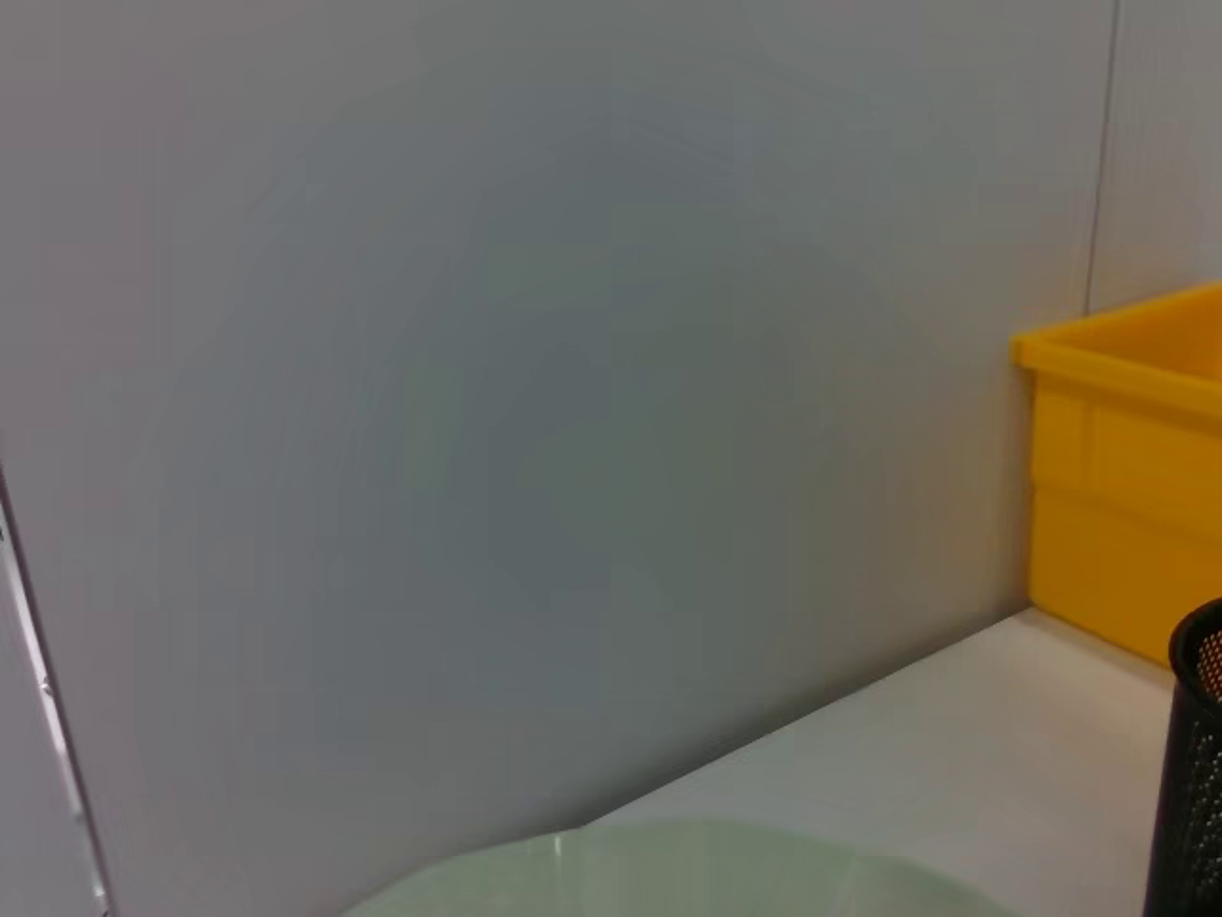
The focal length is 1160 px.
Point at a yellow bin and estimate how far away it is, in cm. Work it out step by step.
Position in the image: (1127, 428)
Edge pixels: (1117, 310), (1117, 642)
Size in pixels = 642 - 310 = 332 px
Real size ≈ 13.3 cm
Distance = focal length × real size / size in pixels = 1160 × 13.3 / 332 = 46.5 cm
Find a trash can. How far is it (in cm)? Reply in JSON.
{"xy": [1186, 854], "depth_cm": 26.5}
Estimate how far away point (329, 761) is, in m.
0.33
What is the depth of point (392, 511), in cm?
32.1
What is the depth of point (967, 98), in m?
0.40
